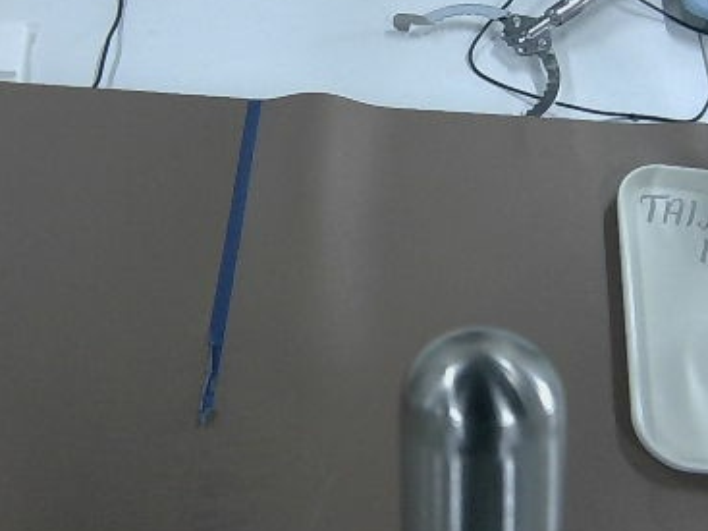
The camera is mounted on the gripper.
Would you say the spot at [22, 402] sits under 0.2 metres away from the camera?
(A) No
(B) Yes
A
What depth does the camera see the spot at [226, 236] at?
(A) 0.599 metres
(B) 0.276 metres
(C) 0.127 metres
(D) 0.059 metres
A
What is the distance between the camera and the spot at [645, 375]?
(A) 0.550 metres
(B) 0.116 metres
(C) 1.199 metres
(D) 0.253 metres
A
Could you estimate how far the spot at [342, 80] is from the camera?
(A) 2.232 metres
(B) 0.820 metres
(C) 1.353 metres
B
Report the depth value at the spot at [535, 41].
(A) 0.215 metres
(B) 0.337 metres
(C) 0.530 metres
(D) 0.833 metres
D
